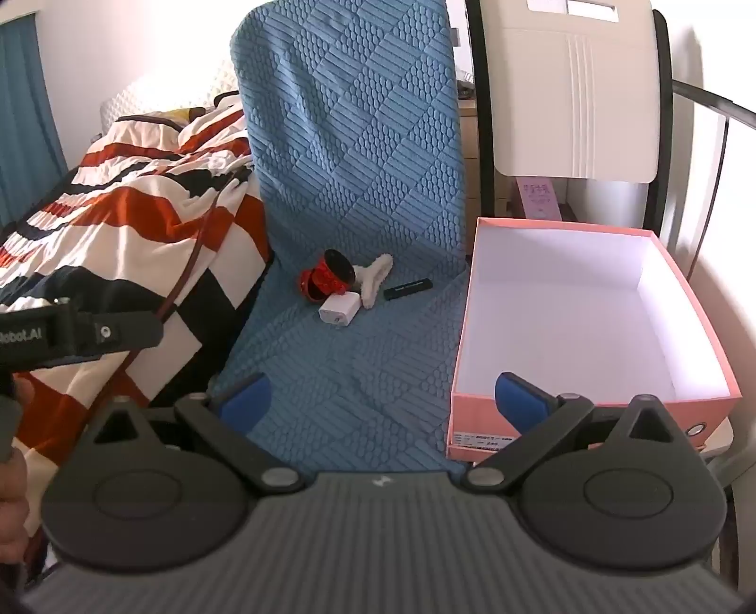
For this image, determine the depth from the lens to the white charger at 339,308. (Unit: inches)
The white charger at 339,308 sits 21.4 in from the camera.
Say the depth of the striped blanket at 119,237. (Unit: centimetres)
Measured from the camera, the striped blanket at 119,237 is 46.7 cm away.
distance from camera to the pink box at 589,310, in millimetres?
The range from the camera to the pink box at 589,310 is 484 mm.
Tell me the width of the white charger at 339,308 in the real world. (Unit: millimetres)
For the white charger at 339,308, the width is 63 mm.
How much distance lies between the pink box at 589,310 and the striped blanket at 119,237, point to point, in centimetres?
The 3D distance between the pink box at 589,310 and the striped blanket at 119,237 comes to 79.0 cm.
